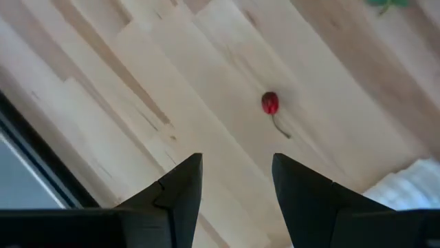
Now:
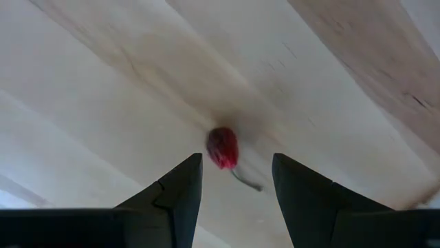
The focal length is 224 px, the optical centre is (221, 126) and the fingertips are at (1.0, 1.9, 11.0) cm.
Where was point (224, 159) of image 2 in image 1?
[270, 106]
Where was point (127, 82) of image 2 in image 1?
[225, 63]
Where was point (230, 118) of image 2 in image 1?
[276, 88]
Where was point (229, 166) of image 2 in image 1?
[272, 111]
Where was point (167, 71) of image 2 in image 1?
[246, 59]
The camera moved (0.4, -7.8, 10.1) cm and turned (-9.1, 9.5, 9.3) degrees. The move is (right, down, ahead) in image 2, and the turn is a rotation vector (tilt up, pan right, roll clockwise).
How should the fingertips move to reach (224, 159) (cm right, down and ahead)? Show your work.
Match in image 1: (270, 106)
Lens distortion: small
Corrected for the turn = (270, 106) rotated by (9.1, -9.5, -9.3) degrees = (226, 65)
Shift in y = 65 − 159 = -94 px
Pixels from centre = 65 − 126 = -61 px
Depth = (focal length × move down − pixels from centre × move ahead) ÷ shift = (224 × (-7.8) − (-61) × 10.1) ÷ (-94) = (-1747.2 − (-616.1)) ÷ (-94) = -1131.1 ÷ (-94) = 12.0 cm
Right of the camera = (x − centre x) × depth ÷ focal length = (224 − 221) × 12.0 ÷ 224 = 0.2 cm
Down from the camera = (y − centre y) × depth ÷ focal length = (159 − 126) × 12.0 ÷ 224 = 1.8 cm
Offset = (right, down, depth) − fingertips = (0.2, 1.8, 12.0) − (1.0, 1.9, 11.0) = (-0.8, -0.1, 1.0) cm
If I closed now, would that point be between the fingertips? maybe
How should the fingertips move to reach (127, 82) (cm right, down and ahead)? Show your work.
Match in image 1: (225, 63)
Lens distortion: small
Corrected for the turn = (225, 63) rotated by (9.1, -9.5, -9.3) degrees = (173, 25)
Shift in y = 25 − 82 = -57 px
Pixels from centre = 25 − 126 = -101 px
Depth = (focal length × move down − pixels from centre × move ahead) ÷ shift = (224 × (-7.8) − (-101) × 10.1) ÷ (-57) = (-1747.2 − (-1020.1)) ÷ (-57) = -727.1 ÷ (-57) = 12.8 cm
Right of the camera = (x − centre x) × depth ÷ focal length = (127 − 221) × 12.8 ÷ 224 = -5.4 cm
Down from the camera = (y − centre y) × depth ÷ focal length = (82 − 126) × 12.8 ÷ 224 = -2.5 cm
Offset = (right, down, depth) − fingertips = (-5.4, -2.5, 12.8) − (1.0, 1.9, 11.0) = (-6.4, -4.4, 1.8) cm
If I closed now, would that point be between the fingertips? no
